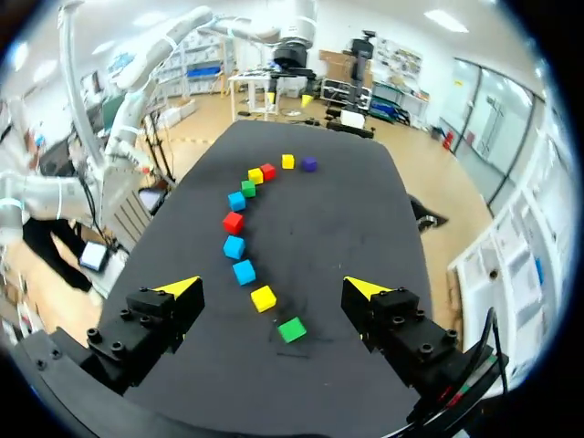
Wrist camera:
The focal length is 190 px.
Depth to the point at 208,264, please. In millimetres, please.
344mm
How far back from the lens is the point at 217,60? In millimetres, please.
3108mm
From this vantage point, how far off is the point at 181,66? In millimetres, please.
3130mm
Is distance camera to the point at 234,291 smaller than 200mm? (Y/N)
N
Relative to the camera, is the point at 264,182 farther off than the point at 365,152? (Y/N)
N
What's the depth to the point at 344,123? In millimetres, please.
2320mm
